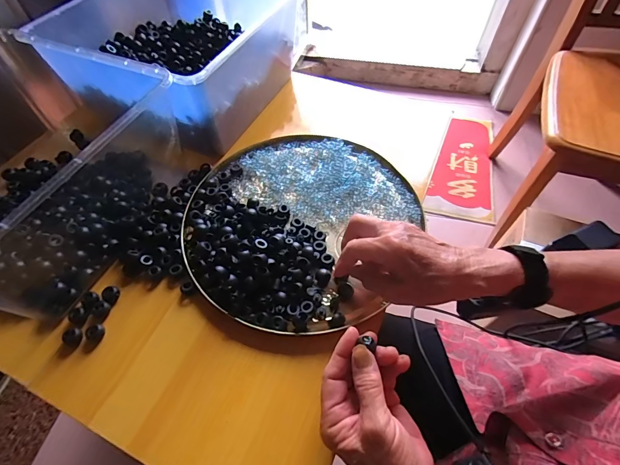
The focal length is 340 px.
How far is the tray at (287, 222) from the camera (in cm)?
42.9
